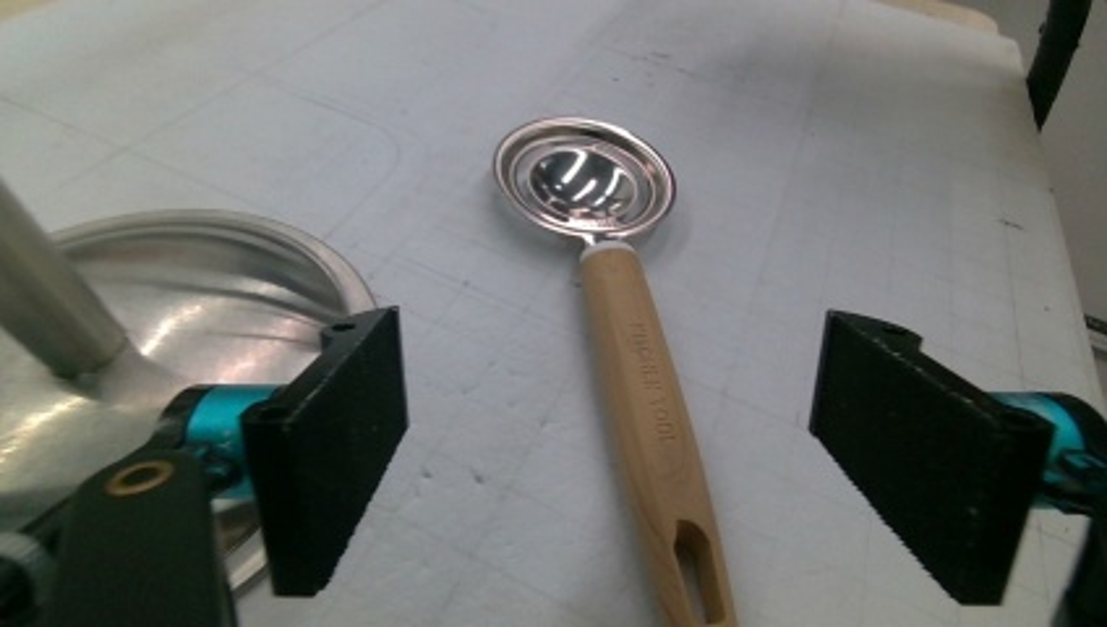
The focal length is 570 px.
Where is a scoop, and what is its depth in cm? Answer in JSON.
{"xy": [583, 176], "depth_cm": 23.5}
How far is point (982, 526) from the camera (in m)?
0.07
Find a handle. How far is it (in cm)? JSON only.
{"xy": [651, 427], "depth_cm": 15.4}
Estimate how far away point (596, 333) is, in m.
0.18
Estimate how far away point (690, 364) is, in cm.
18.9
